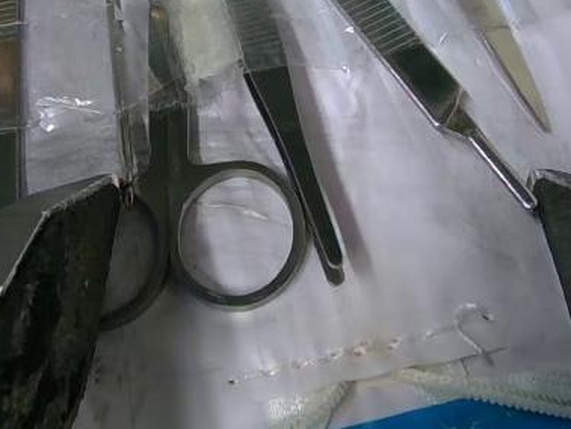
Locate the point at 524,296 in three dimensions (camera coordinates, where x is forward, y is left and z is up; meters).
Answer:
(0.096, -0.037, -0.013)

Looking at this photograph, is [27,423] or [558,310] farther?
[558,310]

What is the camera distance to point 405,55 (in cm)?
11.5

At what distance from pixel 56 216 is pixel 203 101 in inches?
1.74

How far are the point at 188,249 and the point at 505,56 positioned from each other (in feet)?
0.23

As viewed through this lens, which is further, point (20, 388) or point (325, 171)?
point (325, 171)

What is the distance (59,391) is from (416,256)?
57mm

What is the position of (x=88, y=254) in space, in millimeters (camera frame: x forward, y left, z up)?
(84, 28, -6)

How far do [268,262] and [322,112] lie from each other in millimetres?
30

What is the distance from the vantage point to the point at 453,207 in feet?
0.34

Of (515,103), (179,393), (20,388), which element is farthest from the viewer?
(515,103)

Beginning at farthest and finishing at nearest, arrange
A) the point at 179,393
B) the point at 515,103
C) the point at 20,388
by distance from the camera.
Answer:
the point at 515,103
the point at 179,393
the point at 20,388

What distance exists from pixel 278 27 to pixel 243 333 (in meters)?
0.06

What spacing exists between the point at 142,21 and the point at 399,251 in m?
0.07

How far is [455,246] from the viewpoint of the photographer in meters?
0.10

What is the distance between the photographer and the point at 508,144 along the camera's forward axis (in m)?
0.11

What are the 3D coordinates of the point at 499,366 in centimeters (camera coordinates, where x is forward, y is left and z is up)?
(9.1, -3.2, -2.2)

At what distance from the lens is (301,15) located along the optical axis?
0.12m

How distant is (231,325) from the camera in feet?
0.31

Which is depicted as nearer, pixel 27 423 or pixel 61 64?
pixel 27 423

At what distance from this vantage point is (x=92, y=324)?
0.09 meters

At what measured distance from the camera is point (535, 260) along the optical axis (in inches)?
3.85

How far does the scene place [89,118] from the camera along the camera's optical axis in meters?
0.11
